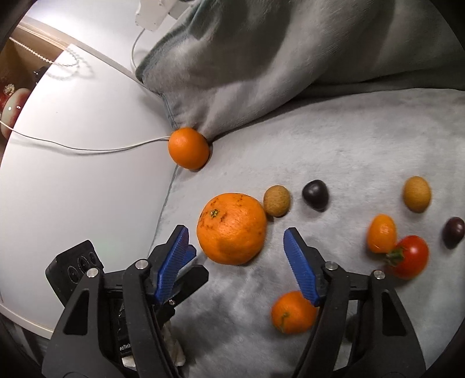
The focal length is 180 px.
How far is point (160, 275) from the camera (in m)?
0.069
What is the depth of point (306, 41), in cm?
12.0
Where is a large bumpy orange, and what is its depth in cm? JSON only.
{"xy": [231, 226], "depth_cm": 14.8}
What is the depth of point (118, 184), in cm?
29.1
